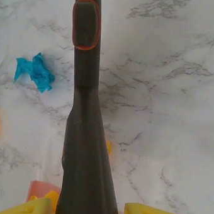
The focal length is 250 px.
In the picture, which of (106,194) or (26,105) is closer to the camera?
(106,194)

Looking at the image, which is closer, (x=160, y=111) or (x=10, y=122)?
(x=160, y=111)

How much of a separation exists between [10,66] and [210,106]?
0.333 m

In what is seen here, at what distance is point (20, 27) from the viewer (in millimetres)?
423

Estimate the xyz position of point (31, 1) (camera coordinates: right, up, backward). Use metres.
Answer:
(-0.128, 0.178, -0.416)

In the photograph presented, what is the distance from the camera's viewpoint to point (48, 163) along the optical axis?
0.329 m

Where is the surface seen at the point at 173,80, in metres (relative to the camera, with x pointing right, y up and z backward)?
(0.064, 0.026, -0.247)

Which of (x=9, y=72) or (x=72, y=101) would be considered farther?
(x=9, y=72)

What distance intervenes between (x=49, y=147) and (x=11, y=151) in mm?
92

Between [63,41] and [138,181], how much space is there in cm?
21.6

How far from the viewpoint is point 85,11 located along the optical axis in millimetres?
146

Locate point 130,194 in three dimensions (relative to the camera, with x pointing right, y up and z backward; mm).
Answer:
(24, -90, -253)

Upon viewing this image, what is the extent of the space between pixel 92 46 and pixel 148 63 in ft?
0.401

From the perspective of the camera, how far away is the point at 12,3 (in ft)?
1.481

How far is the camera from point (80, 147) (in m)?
0.103

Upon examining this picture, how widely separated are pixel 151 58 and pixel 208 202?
14.7 centimetres

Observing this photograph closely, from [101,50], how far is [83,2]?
0.160 metres

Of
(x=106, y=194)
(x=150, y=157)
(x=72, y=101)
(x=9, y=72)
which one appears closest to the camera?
(x=106, y=194)

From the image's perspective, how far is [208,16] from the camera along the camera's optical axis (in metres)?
0.238

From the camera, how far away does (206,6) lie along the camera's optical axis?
0.241 meters

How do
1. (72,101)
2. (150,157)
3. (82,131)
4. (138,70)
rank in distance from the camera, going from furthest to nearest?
(72,101), (138,70), (150,157), (82,131)

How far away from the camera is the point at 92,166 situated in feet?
0.307

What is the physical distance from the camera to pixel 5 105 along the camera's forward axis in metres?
0.413
